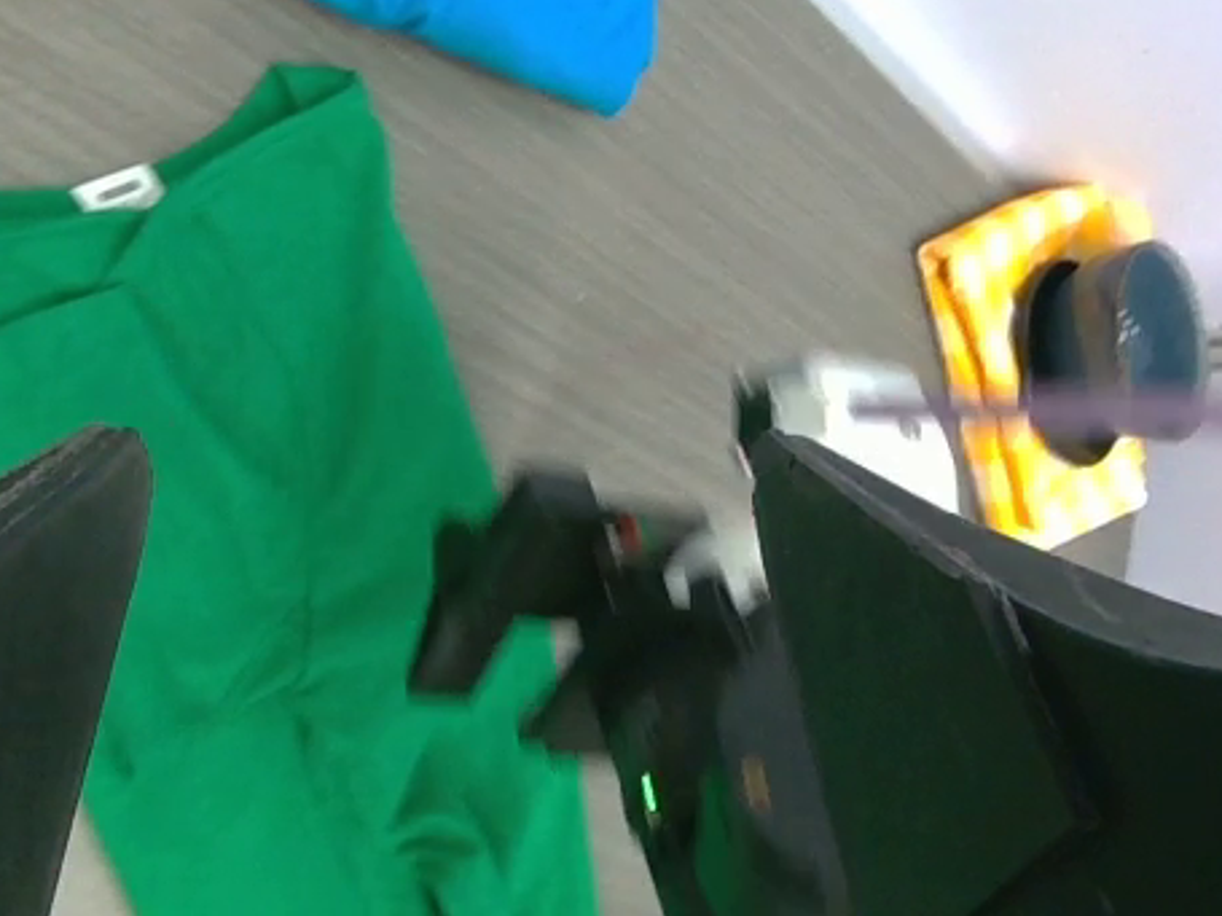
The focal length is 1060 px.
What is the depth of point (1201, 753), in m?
0.060
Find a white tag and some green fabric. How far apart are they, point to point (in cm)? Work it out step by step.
White tag: at (132, 186), depth: about 40.5 cm
Green fabric: at (288, 809), depth: about 41.3 cm
Offset across the image: about 25.1 cm
Depth offset = 41.3 - 40.5 = 0.8 cm
Distance = sqrt(offset across the image^2 + depth offset^2) = sqrt(25.1^2 + 0.8^2) = 25.1 cm
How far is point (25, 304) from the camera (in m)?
0.372
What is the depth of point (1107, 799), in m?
0.069
